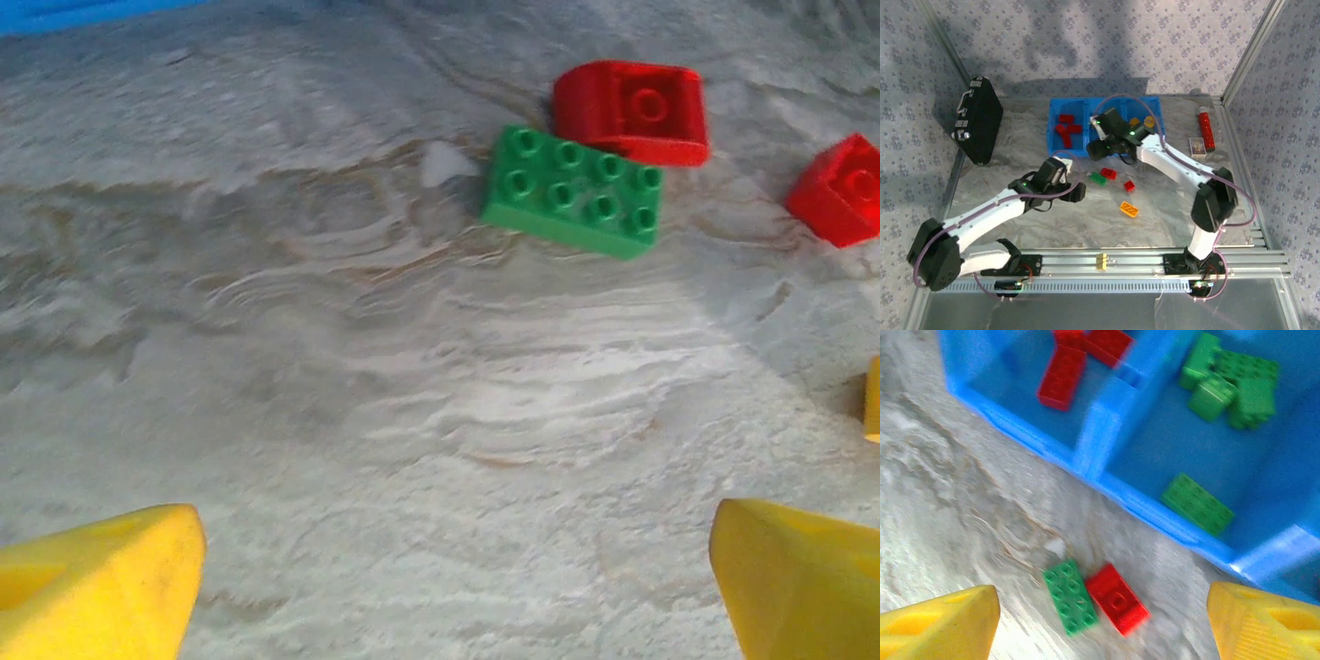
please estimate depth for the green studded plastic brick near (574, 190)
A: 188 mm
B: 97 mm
A
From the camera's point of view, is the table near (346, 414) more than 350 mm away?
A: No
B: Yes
A
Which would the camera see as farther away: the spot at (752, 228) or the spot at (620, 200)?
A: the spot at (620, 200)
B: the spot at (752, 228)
B
